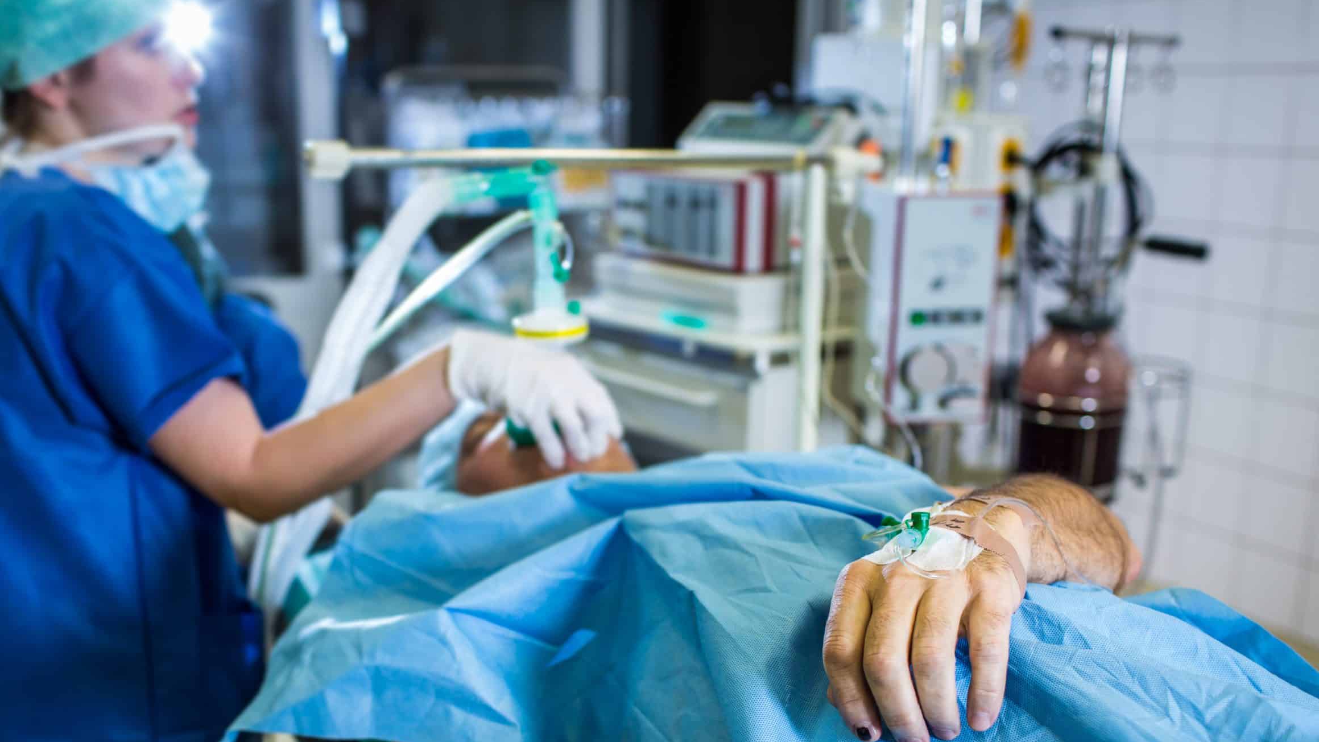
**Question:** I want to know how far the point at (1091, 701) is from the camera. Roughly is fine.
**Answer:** Depth: 90 cm.

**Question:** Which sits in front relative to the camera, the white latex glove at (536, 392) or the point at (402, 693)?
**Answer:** The point at (402, 693) is nearer.

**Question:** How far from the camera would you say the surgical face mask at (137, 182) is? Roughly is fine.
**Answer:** Depth: 144 cm.

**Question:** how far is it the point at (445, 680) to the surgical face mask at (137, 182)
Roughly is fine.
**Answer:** 62 cm or so.

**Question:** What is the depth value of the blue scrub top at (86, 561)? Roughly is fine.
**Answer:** About 133 cm from the camera.

